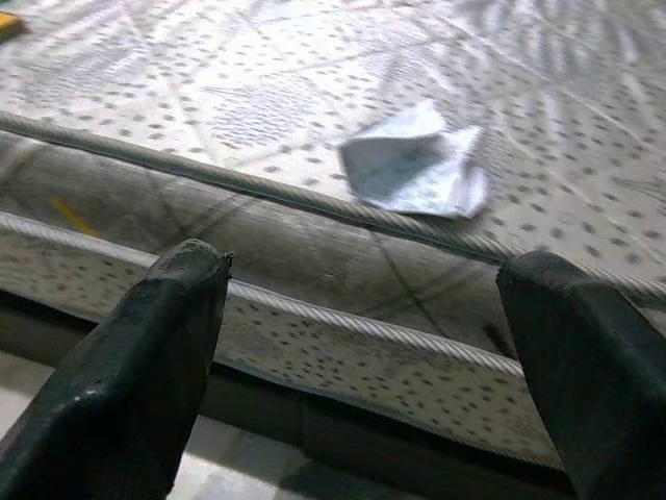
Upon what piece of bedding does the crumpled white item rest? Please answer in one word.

Mattress

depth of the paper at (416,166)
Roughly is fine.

Roughly 247 millimeters from the viewpoint.

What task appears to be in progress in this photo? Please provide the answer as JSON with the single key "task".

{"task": "picking up a crumpled piece of paper from a mattress"}

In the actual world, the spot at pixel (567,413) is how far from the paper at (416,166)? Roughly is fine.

They're about 188 millimeters apart.

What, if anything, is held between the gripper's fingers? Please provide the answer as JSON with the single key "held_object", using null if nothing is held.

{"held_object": null}

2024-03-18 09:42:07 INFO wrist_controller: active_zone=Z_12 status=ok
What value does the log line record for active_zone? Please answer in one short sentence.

The recorded value of active_zone is Z_12.

